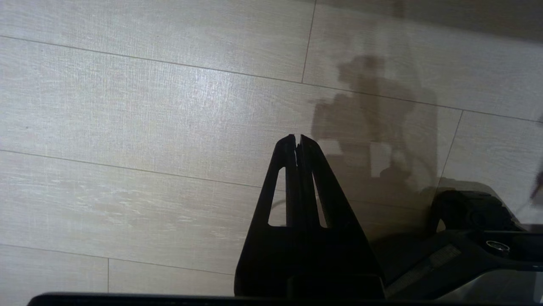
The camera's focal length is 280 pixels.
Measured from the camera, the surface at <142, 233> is 540 millimetres away.
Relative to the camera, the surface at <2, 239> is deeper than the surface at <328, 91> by 76 millimetres.
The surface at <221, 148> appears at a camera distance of 496 millimetres.
